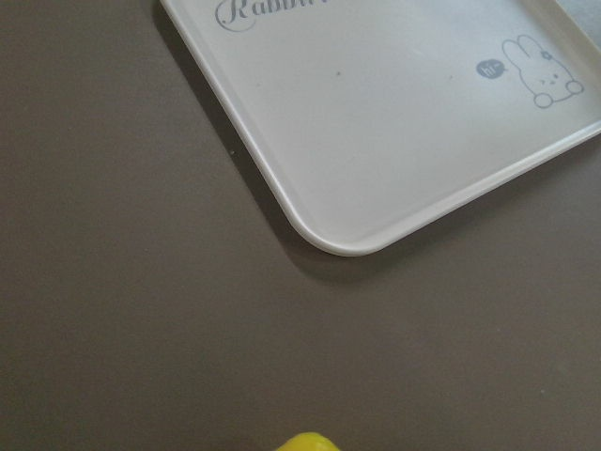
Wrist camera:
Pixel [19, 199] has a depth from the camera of 19.2 cm.
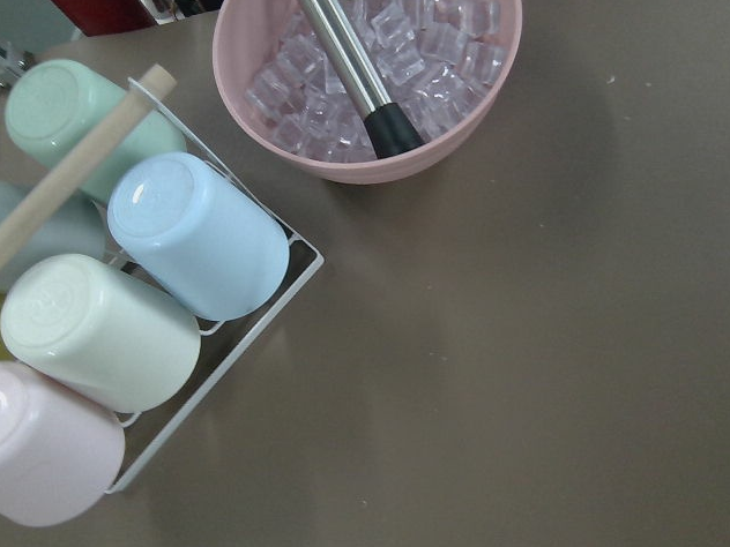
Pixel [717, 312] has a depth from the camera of 35.5 cm.
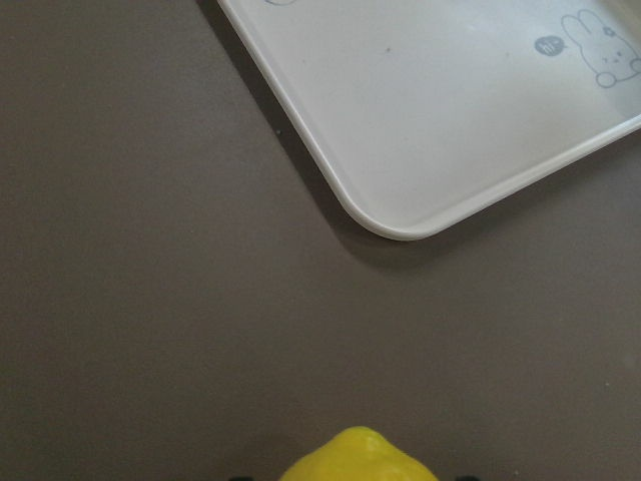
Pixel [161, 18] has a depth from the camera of 24.2 cm.
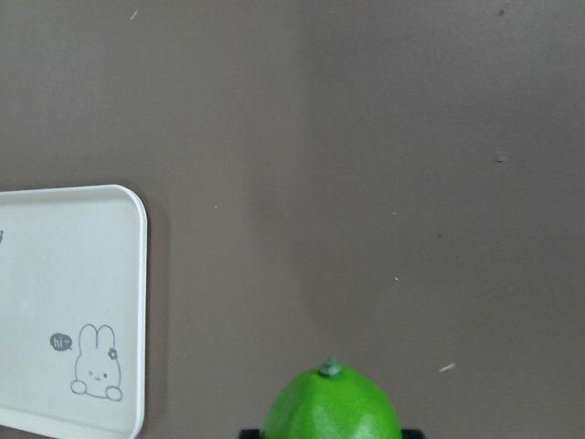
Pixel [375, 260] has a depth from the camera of 28.7 cm.
